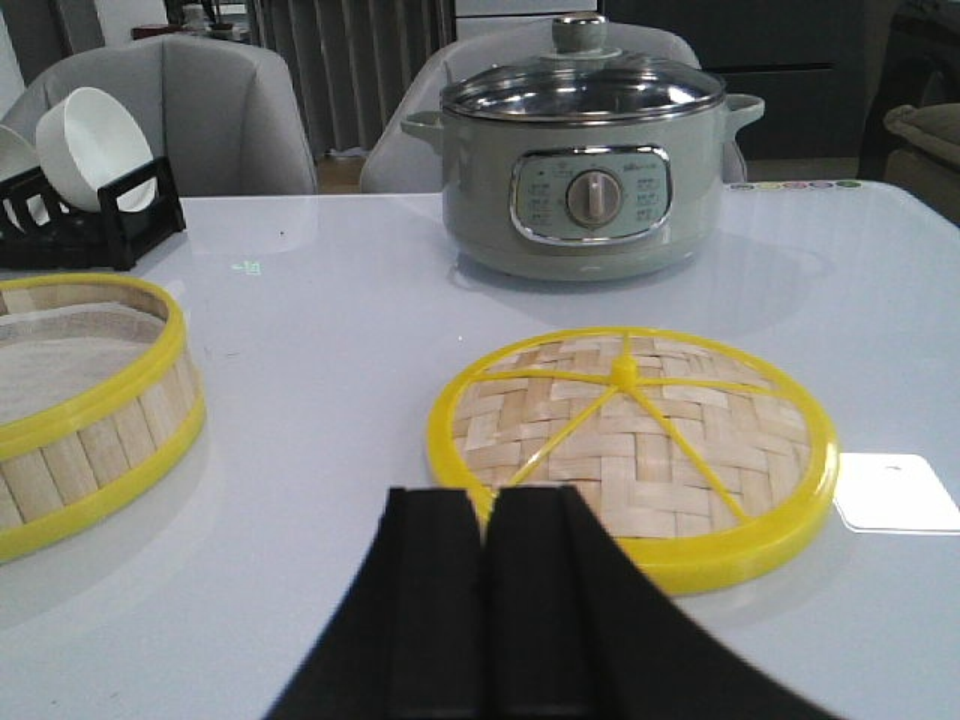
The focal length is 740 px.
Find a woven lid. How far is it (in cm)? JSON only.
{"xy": [695, 449], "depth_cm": 36.1}
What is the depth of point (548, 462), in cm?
36.4
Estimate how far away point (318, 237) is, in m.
0.763
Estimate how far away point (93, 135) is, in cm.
73.1
